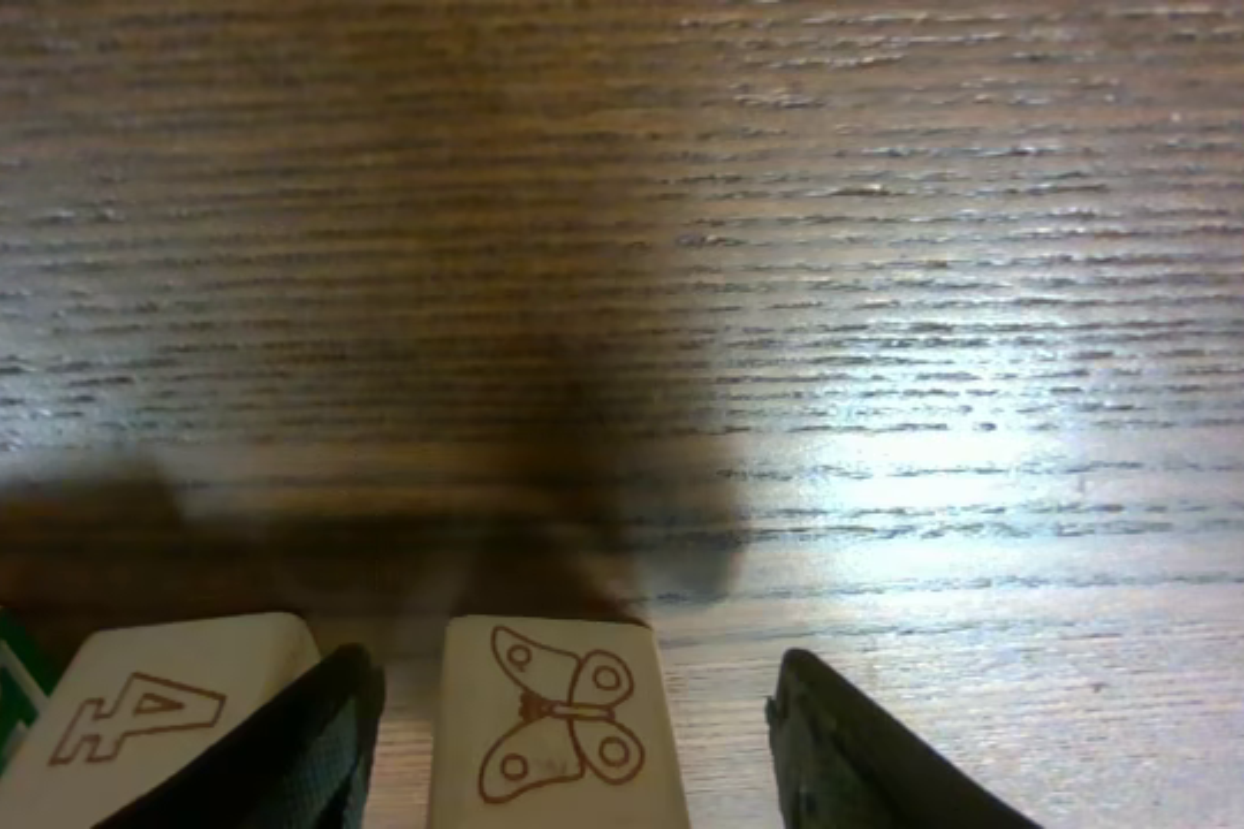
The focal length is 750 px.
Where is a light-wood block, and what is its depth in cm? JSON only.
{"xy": [556, 740], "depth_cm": 8.5}
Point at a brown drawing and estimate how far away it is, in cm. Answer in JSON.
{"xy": [160, 705], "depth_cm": 8.7}
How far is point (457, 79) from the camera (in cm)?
6.8
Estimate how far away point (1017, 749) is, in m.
0.130
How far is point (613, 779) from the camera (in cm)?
8.2
